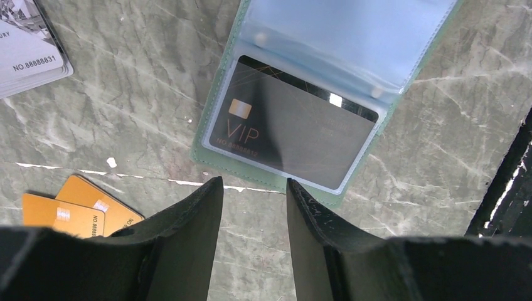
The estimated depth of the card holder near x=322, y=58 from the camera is 14.4 centimetres.
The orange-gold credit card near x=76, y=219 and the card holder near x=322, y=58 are 19.5 centimetres apart.
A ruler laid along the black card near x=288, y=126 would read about 8.4 centimetres.
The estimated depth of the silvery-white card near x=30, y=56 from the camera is 14.4 centimetres.
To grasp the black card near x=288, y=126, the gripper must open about 5.4 centimetres.
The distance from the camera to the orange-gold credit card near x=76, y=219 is 18.8 centimetres.
